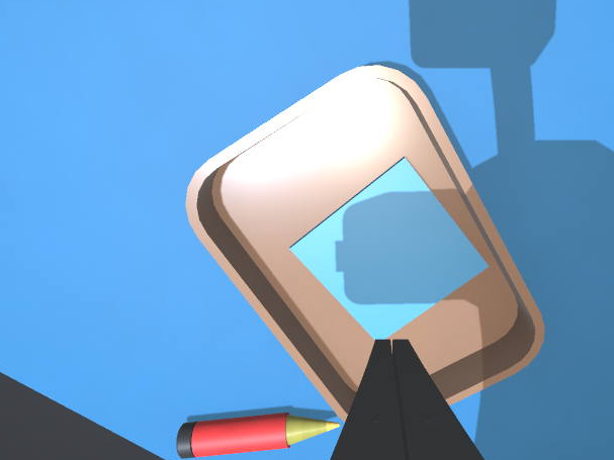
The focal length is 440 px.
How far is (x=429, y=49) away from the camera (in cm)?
18.1

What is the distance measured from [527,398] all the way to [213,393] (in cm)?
17.7

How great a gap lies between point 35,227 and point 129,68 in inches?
3.60

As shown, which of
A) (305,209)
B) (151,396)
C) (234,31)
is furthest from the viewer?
(151,396)

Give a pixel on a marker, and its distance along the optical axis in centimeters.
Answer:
[247,434], 23.9 centimeters

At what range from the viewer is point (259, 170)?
20.3 centimetres

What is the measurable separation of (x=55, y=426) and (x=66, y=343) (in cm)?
118.6

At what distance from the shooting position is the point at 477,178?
198 millimetres

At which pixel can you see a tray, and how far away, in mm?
(318, 183), 202 mm

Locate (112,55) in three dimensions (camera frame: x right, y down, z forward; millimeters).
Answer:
(-81, -74, 194)

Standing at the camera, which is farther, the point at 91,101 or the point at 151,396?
the point at 151,396

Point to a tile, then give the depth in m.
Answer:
(389, 252), 0.207 m

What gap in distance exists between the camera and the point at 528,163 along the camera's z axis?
19.3 centimetres

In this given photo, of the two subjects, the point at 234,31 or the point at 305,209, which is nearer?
the point at 234,31

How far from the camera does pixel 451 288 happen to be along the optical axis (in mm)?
211

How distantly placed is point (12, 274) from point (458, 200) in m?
0.222

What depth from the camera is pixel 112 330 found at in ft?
0.791

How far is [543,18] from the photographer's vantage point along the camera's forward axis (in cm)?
17.3

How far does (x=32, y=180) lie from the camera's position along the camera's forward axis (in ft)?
0.711

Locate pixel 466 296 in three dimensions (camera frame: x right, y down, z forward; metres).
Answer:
(0.082, 0.034, 0.215)
